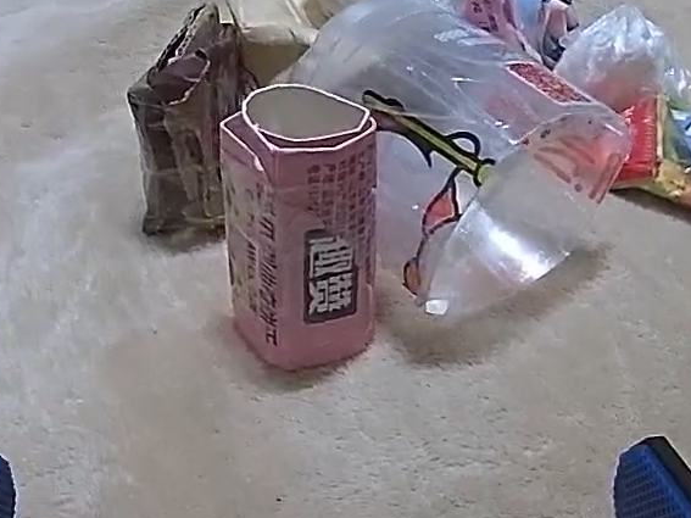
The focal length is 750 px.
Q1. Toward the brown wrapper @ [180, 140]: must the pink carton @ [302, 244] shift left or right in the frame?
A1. left

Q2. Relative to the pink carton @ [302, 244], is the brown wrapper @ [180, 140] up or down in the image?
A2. up

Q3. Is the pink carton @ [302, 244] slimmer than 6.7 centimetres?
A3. yes

